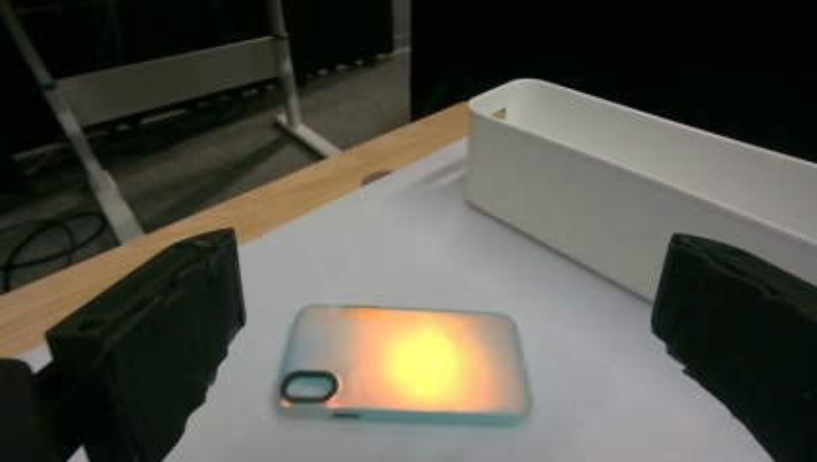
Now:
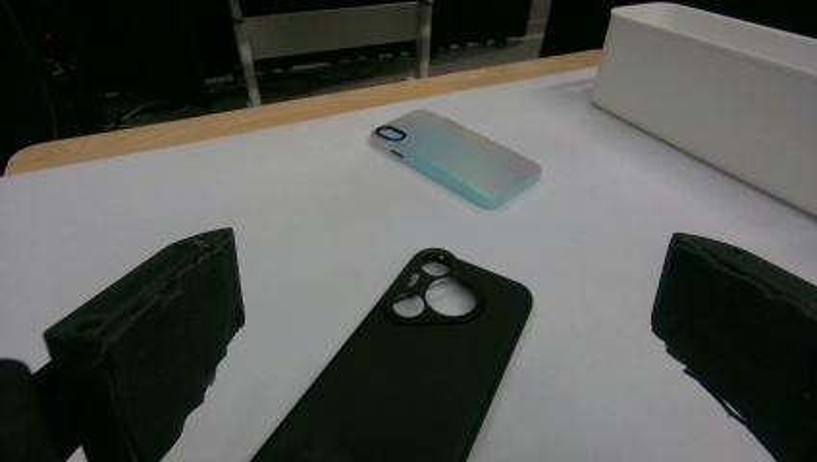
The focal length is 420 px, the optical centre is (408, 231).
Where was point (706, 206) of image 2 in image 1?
[624, 360]
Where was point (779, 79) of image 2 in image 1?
[673, 203]
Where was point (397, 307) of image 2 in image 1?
out of view
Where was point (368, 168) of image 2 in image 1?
hidden
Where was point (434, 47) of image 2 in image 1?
[300, 77]
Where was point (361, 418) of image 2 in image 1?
out of view
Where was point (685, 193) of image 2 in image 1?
[596, 341]
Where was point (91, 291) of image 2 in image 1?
out of view
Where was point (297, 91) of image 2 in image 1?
[152, 149]
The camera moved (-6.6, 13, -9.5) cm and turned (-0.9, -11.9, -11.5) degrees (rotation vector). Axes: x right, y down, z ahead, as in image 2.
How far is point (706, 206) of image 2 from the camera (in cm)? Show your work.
Match in image 1: (624, 360)
Lens distortion: small
With the camera's turn undone = (624, 360) rotated by (0.9, 11.9, 11.5) degrees = (711, 425)
Parallax in y = 425 - 206 = 219 px
Pixels from centre = 425 - 231 = 194 px
Depth = (focal length * move down - pixels from centre * move ahead) / parallax = (420 * 13 - 194 * (-9.5)) / 219 = (5460 - (-1843)) / 219 = 7303 / 219 = 33.3 cm
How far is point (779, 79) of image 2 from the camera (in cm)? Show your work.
Match in image 1: (673, 203)
Lens distortion: small
With the camera's turn undone = (673, 203) rotated by (0.9, 11.9, 11.5) degrees = (816, 264)
Parallax in y = 264 - 79 = 185 px
Pixels from centre = 264 - 231 = 33 px
Depth = (focal length * move down - pixels from centre * move ahead) / parallax = (420 * 13 - 33 * (-9.5)) / 185 = (5460 - (-313.5)) / 185 = 5773.5 / 185 = 31.2 cm
